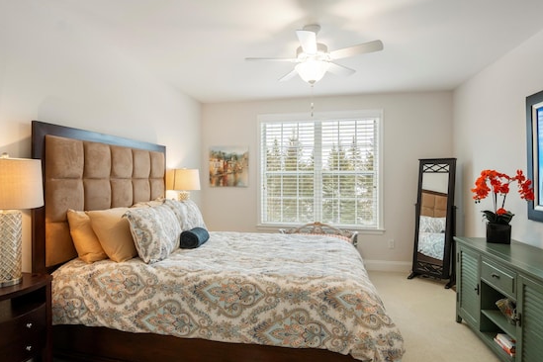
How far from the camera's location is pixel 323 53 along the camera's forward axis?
8.77 feet

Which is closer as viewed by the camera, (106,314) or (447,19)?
(106,314)

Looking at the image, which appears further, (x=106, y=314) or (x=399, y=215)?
(x=399, y=215)

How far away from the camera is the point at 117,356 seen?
2.14 metres

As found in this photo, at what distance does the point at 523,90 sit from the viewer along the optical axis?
299 centimetres

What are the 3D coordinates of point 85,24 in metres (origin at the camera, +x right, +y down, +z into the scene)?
(-1.54, -1.30, 2.59)

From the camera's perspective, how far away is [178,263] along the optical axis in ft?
7.48

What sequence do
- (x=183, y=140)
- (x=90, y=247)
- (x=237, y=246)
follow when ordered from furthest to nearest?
(x=183, y=140), (x=237, y=246), (x=90, y=247)

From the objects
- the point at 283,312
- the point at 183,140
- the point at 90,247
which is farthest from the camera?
the point at 183,140

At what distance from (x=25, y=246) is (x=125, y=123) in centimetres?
153

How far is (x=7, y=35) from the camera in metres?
2.03

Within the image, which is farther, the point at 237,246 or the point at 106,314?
the point at 237,246

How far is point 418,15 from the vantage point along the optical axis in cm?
248

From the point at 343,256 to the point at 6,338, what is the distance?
2210mm

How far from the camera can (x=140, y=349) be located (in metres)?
2.09

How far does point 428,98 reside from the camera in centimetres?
462

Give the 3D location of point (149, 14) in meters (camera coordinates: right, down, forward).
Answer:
(-0.92, -1.26, 2.39)

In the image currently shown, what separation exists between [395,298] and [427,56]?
2614 mm

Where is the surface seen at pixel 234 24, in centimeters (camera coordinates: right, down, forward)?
(-30, -126, 256)

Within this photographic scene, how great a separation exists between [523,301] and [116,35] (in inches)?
144

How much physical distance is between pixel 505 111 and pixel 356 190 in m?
2.08

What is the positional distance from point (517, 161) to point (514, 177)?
28cm

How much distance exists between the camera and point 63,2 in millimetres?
2251
